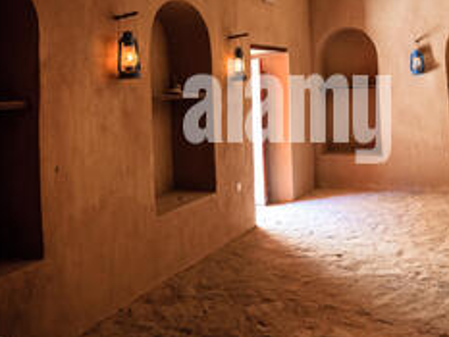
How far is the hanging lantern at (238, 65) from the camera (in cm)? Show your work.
Opposite edges: (237, 46), (239, 80)
Real size ≈ 36.2 cm
Apparent size = √((239 − 237)² + (80 − 46)²) = 34 px
Focal length ≈ 540 px
Distance from the camera = focal length × real size ÷ apparent size = 540 × 36.2 ÷ 34 = 574.9 cm
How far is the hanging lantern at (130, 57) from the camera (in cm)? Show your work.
Opposite edges: (129, 30), (129, 78)
Real size ≈ 34.8 cm
Apparent size = 78 − 30 = 48 px
Distance from the camera = focal length × real size ÷ apparent size = 540 × 34.8 ÷ 48 = 391.5 cm
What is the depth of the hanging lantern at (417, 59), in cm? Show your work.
Opposite edges: (417, 47), (417, 75)
Real size ≈ 39.3 cm
Apparent size = 75 − 47 = 28 px
Distance from the camera = focal length × real size ÷ apparent size = 540 × 39.3 ÷ 28 = 757.9 cm
